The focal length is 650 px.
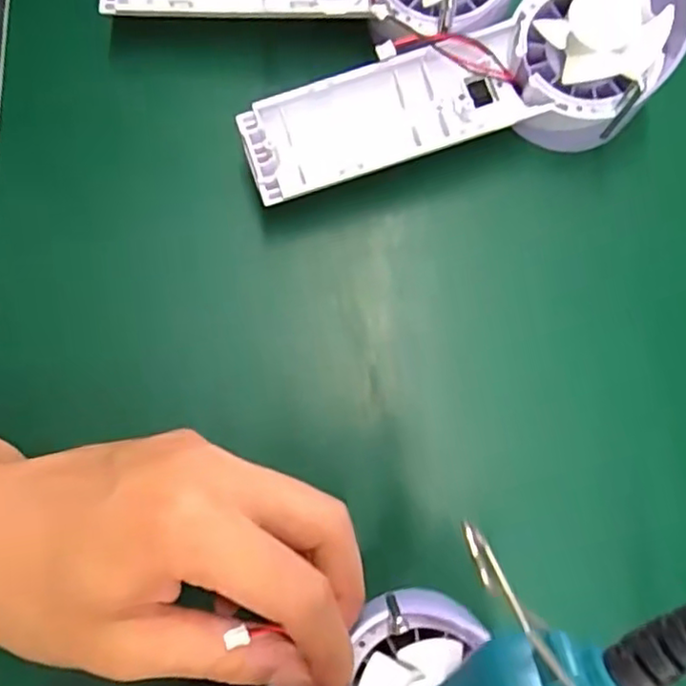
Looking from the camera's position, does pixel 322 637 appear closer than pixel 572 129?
Yes

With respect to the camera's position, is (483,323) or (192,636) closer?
(192,636)

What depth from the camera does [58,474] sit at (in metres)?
0.21

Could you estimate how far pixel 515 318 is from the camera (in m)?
0.34

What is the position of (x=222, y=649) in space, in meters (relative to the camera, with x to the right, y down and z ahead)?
(-0.038, 0.096, 0.203)

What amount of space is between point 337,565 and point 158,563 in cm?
6.3

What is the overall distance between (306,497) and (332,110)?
0.16m

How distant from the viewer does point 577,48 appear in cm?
24.8

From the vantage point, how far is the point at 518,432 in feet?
1.20

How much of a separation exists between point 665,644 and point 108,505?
0.15 meters

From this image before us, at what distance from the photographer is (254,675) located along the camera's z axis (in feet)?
0.69

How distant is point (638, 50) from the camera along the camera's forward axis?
248 millimetres

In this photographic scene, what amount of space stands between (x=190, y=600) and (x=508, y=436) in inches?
8.42

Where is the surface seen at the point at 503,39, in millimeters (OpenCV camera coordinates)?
(67, -126, 269)

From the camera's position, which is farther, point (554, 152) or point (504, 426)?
point (504, 426)

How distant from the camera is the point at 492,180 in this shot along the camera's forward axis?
30.1 cm

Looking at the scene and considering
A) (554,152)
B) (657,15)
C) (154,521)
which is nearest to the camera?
(154,521)

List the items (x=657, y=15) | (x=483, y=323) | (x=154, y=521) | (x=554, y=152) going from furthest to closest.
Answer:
1. (x=483, y=323)
2. (x=554, y=152)
3. (x=657, y=15)
4. (x=154, y=521)

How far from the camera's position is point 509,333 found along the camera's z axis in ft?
1.13

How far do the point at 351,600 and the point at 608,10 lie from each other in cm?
23.8

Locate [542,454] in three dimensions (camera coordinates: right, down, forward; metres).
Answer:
(0.111, 0.062, 0.365)

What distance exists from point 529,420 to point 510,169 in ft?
0.46

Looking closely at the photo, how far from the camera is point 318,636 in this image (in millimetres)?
200
